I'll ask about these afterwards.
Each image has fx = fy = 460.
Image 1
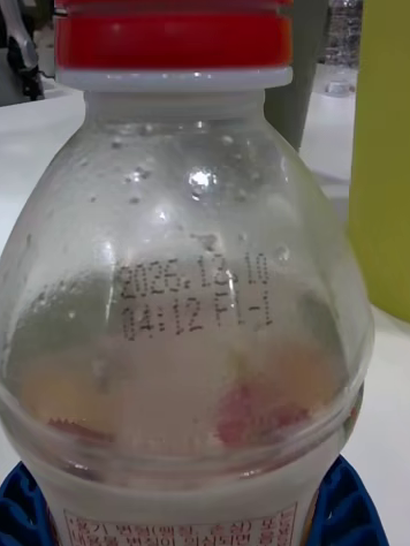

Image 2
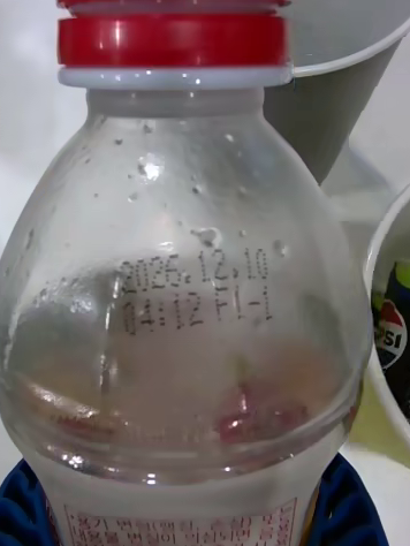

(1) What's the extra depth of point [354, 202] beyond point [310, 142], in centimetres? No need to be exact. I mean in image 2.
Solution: 12 cm
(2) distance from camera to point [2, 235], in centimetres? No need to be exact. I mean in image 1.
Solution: 44 cm
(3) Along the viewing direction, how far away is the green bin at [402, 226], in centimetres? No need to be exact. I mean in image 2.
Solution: 26 cm
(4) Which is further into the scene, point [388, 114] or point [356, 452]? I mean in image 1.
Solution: point [388, 114]
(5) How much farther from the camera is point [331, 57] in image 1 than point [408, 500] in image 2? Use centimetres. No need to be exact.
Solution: 54 cm
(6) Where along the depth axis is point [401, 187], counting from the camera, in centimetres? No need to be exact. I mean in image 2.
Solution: 50 cm
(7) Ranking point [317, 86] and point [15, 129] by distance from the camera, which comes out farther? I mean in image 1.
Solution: point [317, 86]
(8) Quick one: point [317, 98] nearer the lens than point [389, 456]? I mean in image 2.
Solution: yes
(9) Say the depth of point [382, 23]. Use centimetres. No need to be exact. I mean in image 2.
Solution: 33 cm
